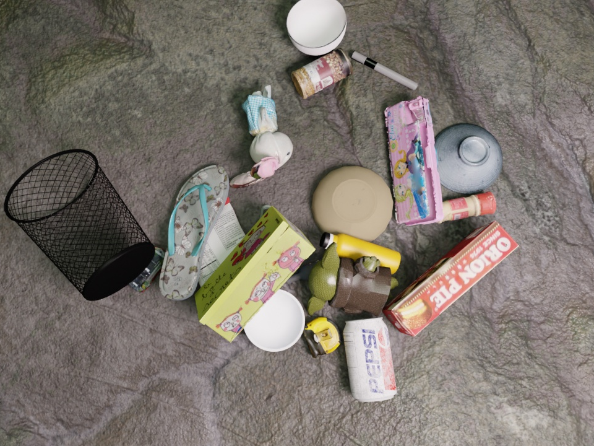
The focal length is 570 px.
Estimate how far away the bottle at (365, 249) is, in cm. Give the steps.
Edges: (321, 238), (400, 264)
Actual span ≈ 14.9 cm
Apparent span = √((400 - 321)² + (264 - 238)²) = 83 px
Depth = focal length × actual span / apparent span = 570 × 14.9 / 83 = 102.3 cm
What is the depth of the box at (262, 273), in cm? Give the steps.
Edges: (294, 226), (204, 325)
Actual span ≈ 23.2 cm
Apparent span = √((294 - 204)² + (325 - 226)²) = 134 px
Depth = focal length × actual span / apparent span = 570 × 23.2 / 134 = 98.7 cm
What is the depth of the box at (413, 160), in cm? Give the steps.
Edges: (407, 100), (420, 224)
Actual span ≈ 22.7 cm
Apparent span = √((420 - 407)² + (224 - 100)²) = 125 px
Depth = focal length × actual span / apparent span = 570 × 22.7 / 125 = 103.5 cm
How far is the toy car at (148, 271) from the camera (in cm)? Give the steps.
Edges: (163, 250), (135, 290)
Actual span ≈ 9.2 cm
Apparent span = √((163 - 135)² + (290 - 250)²) = 49 px
Depth = focal length × actual span / apparent span = 570 × 9.2 / 49 = 107.0 cm
